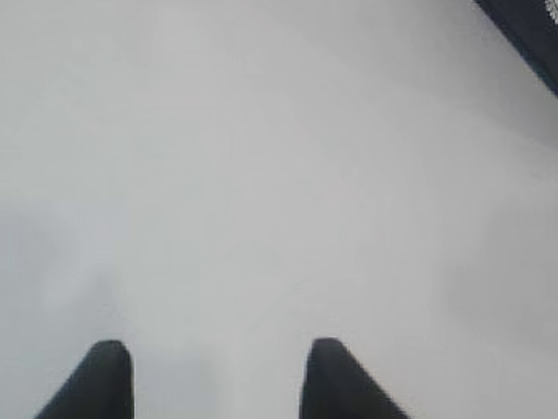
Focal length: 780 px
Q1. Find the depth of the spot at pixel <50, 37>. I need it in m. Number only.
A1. 0.514

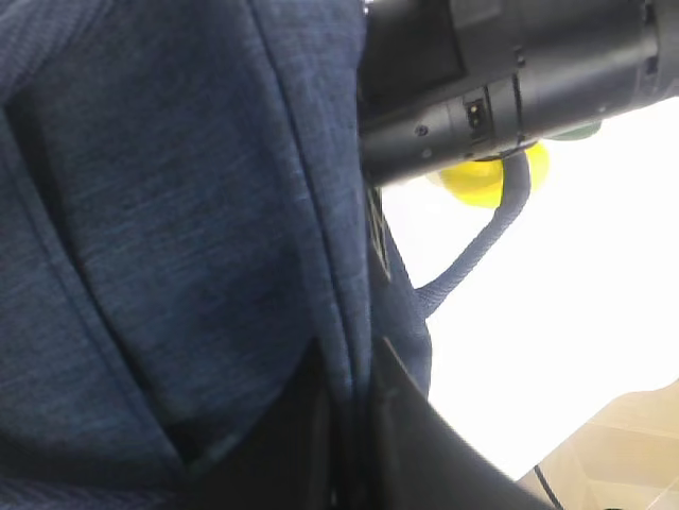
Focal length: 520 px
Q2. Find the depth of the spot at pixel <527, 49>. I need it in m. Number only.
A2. 0.143

